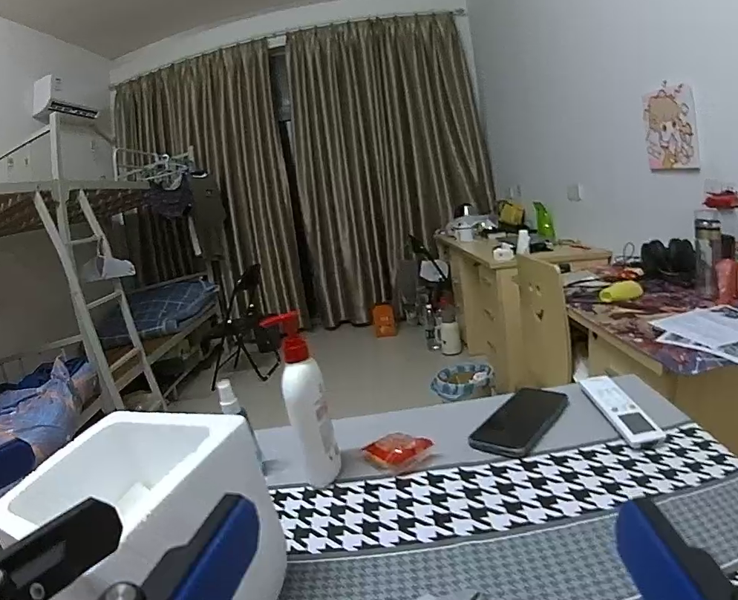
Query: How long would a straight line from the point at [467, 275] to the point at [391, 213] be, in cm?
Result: 143.4 cm
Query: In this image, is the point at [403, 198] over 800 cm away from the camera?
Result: No
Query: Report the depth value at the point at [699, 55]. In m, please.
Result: 0.988 m
